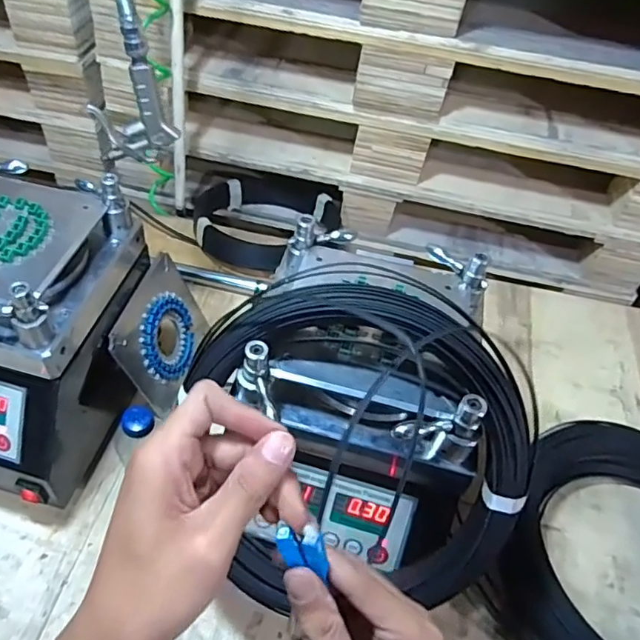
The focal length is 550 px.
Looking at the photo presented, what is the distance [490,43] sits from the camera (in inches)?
32.97

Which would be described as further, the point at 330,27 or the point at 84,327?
the point at 330,27

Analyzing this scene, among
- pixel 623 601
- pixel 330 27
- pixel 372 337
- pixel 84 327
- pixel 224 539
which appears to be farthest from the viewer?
pixel 330 27

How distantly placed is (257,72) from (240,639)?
0.849 metres

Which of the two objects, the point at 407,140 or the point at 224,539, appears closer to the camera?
the point at 224,539

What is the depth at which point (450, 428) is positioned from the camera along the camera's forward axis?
45.1 centimetres

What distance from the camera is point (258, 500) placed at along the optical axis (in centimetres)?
26.6

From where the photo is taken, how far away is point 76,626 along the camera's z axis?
249 mm

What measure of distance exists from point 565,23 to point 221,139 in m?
0.610

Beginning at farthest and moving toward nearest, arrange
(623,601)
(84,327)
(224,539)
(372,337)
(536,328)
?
1. (536,328)
2. (623,601)
3. (84,327)
4. (372,337)
5. (224,539)

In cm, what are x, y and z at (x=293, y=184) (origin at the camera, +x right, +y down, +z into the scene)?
(-5.8, -26.5, 107.0)

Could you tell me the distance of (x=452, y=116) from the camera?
91.9 centimetres

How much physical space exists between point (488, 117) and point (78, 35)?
2.352 ft

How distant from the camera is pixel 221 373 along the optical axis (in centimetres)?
46.7

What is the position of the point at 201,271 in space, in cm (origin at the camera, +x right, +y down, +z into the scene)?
(-20.6, -8.3, 91.6)

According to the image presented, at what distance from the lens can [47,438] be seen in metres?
0.549

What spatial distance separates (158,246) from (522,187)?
676mm

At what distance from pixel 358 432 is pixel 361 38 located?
620 mm

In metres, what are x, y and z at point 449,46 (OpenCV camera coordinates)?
(0.183, -0.401, 0.826)

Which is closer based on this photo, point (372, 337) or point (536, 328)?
point (372, 337)

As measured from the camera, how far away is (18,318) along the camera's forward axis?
474 millimetres

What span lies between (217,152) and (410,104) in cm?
35.8

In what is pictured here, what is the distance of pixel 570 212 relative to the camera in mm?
1022
